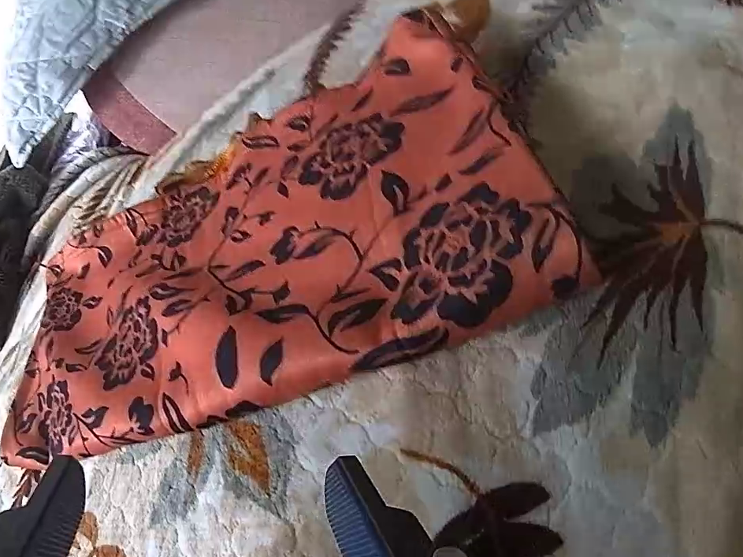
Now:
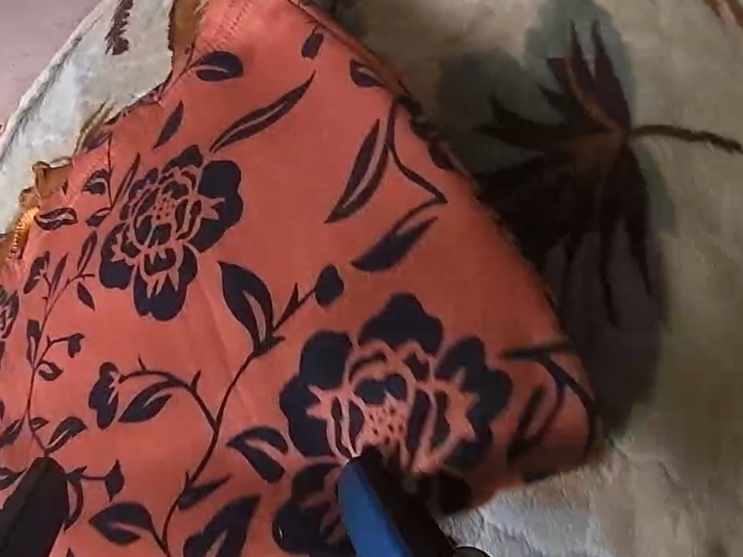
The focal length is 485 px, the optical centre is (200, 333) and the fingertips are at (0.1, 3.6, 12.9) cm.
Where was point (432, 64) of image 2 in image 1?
[577, 159]
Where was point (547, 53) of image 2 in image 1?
[655, 160]
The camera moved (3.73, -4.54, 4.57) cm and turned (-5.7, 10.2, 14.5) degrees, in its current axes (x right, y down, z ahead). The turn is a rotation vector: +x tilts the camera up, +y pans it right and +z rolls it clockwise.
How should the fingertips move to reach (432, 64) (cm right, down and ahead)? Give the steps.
Same point in image 1: (577, 159)
Lens distortion: too large to triangulate
Depth by eye ≈ 14.7 cm
Right of the camera ≈ 8.8 cm
Down from the camera ≈ -10.1 cm
Offset = (right, down, depth) − fingertips = (8.8, -10.1, 14.7) − (0.1, 3.6, 12.9) = (8.7, -13.7, 1.8) cm
Between the fingers? no
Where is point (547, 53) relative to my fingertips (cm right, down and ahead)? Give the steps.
Same point in image 1: (655, 160)
Lens distortion: too large to triangulate
Depth by eye ≈ 11.2 cm
Right of the camera ≈ 11.8 cm
Down from the camera ≈ -9.5 cm
Offset = (right, down, depth) − fingertips = (11.8, -9.5, 11.2) − (0.1, 3.6, 12.9) = (11.7, -13.1, -1.7) cm
Between the fingers? no
